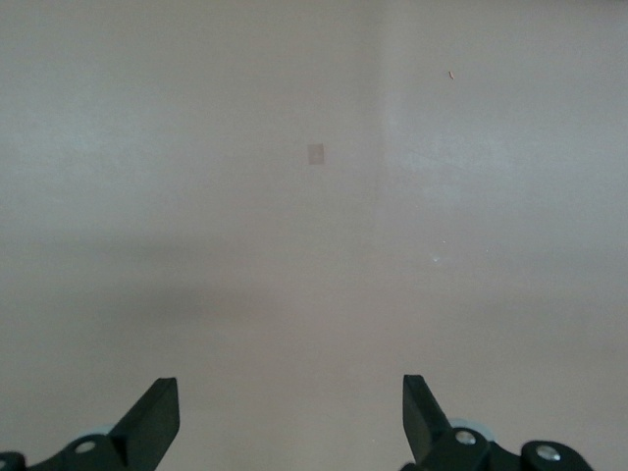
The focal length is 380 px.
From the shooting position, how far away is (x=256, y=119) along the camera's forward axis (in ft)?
1.82

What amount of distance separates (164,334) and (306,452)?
1.003ft

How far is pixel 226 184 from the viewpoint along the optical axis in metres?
0.57

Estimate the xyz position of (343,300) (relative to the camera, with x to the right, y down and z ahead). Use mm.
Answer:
(42, 95, 596)

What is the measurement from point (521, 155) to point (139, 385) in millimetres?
696

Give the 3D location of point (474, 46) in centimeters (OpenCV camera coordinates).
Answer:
(22.9, -28.1, 54.9)

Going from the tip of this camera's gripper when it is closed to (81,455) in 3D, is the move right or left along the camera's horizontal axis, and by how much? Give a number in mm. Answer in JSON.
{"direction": "left", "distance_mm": 52}

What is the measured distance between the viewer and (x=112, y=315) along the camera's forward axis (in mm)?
590

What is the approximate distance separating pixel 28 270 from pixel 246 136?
0.39 m

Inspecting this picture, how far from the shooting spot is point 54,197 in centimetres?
56.4

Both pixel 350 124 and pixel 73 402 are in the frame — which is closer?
pixel 350 124

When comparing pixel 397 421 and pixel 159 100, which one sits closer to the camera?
pixel 159 100

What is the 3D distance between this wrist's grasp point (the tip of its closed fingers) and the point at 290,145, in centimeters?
44.7

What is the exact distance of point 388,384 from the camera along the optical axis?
61.6 centimetres

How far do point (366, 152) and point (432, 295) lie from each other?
0.24 meters

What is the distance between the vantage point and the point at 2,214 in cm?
56.5

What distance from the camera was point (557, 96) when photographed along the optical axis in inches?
22.12

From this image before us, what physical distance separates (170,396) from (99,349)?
1.795 feet

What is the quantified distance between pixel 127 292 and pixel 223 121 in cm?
30.2

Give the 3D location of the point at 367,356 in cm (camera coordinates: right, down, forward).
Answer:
(8.1, 18.8, 60.9)

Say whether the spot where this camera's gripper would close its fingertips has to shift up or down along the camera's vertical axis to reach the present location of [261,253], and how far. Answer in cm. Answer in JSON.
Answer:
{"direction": "up", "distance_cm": 4.1}

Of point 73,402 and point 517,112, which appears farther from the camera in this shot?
point 73,402

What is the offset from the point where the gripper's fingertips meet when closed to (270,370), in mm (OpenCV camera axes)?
(-65, 147, 444)

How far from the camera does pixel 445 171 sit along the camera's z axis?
0.57 meters

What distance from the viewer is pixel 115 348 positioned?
23.51 inches
